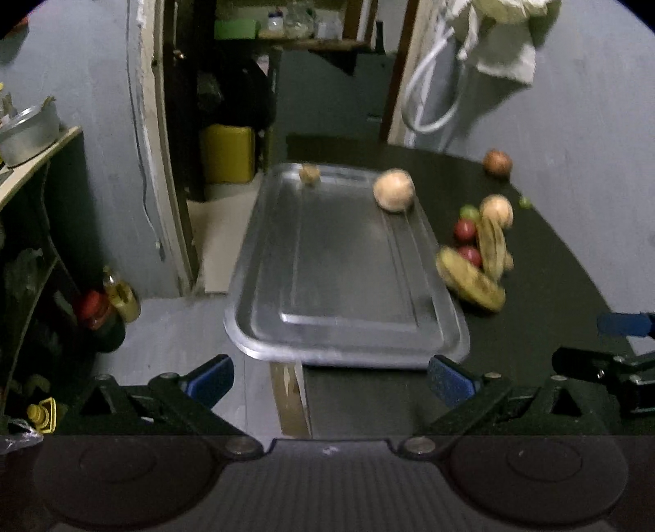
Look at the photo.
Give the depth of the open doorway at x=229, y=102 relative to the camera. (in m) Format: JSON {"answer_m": 1.379}
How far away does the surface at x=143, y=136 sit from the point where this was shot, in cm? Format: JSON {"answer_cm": 65.8}
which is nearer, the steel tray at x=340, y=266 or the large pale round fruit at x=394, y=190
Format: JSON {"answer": "steel tray"}
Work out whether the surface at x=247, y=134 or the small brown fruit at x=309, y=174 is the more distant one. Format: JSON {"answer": "surface at x=247, y=134"}
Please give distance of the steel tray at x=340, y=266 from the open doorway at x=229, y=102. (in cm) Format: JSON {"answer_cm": 155.2}
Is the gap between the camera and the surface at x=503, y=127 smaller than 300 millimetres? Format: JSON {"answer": false}
